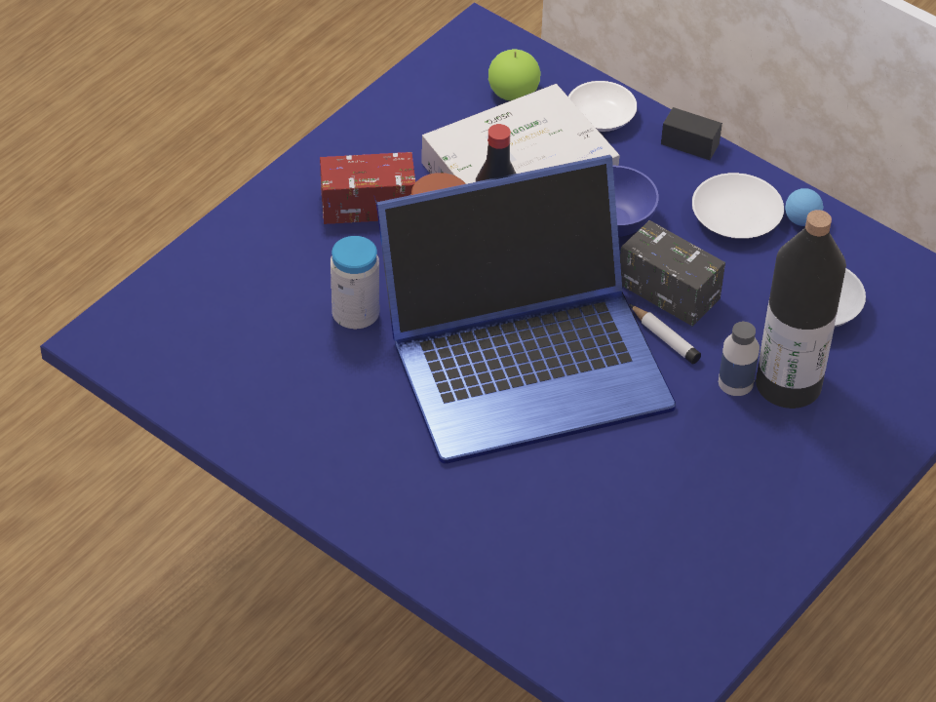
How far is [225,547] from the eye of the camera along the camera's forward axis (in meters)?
3.745

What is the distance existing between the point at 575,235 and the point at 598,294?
3.85 inches

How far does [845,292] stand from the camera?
3272mm

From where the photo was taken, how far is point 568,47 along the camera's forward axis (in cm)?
391.0

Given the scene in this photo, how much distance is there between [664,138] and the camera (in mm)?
3463

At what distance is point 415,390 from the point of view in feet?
10.293

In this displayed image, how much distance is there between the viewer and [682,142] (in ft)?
11.329

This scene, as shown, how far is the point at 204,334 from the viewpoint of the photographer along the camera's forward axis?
3.211 metres

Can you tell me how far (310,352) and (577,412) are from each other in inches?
14.60

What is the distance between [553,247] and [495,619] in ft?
1.830

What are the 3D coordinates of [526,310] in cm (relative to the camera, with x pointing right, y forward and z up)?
(7.9, 323.4, 5.5)

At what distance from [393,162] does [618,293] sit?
0.371 meters

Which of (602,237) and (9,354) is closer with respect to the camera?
(602,237)

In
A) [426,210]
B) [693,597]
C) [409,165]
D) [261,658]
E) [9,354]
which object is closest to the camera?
[693,597]

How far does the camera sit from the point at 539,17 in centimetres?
460.1

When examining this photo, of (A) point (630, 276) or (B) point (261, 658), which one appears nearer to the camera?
(A) point (630, 276)

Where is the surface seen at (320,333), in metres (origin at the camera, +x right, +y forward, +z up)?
(-0.199, 3.216, 0.023)
